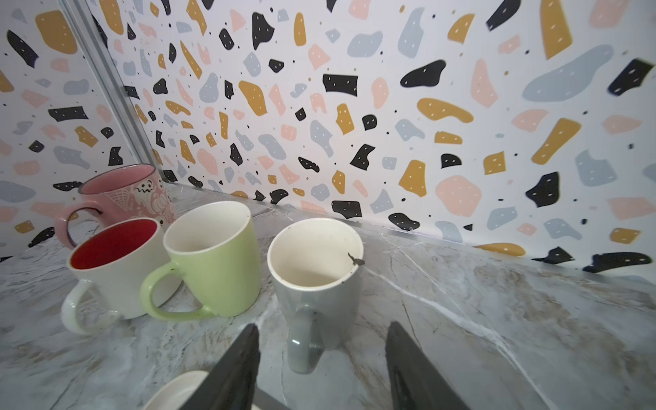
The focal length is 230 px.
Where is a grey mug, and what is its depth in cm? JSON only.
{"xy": [315, 254], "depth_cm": 22.8}
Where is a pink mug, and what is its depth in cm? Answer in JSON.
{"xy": [124, 194], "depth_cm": 28.6}
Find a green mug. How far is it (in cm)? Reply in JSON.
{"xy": [226, 249], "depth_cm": 21.0}
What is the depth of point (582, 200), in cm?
27.0
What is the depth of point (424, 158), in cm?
32.5
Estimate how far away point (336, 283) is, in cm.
16.3
